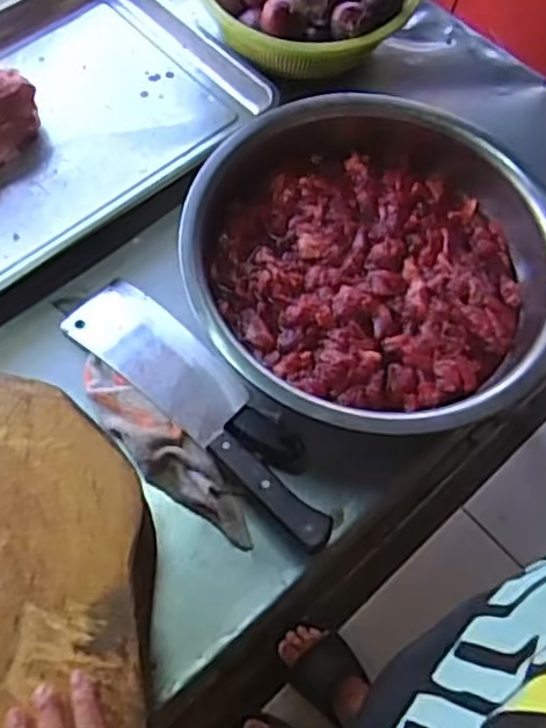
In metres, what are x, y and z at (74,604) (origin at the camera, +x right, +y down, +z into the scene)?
(-0.159, 0.189, 0.590)

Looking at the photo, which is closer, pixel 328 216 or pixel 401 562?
pixel 328 216

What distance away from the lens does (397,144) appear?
82.6cm

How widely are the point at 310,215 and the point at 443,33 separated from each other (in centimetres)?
44.7

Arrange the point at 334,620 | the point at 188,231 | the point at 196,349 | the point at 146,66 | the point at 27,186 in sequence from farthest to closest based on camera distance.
the point at 334,620 → the point at 146,66 → the point at 27,186 → the point at 196,349 → the point at 188,231

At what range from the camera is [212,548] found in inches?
28.33

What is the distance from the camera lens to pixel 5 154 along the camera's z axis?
84.9cm

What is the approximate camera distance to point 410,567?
4.535 ft

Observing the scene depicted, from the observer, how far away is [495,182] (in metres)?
0.848

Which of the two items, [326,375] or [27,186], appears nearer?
[326,375]

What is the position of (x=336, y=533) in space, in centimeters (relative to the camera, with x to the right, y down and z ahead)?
(6.0, 16.2, 74.2)

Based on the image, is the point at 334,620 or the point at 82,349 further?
the point at 334,620

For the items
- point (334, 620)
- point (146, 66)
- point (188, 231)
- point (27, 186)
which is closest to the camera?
point (188, 231)

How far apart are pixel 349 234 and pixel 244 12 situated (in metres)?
0.348

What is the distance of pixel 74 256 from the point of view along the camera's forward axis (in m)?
0.807

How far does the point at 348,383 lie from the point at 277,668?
0.745 metres

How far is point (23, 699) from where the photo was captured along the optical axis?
55.9cm

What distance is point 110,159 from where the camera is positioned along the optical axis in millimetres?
876

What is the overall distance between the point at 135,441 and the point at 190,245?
0.199m

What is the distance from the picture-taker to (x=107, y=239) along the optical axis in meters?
0.816

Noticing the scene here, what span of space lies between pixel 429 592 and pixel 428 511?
143 millimetres

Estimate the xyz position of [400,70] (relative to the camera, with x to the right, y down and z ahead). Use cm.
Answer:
(17.5, -40.6, 98.0)

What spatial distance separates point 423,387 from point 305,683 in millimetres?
739
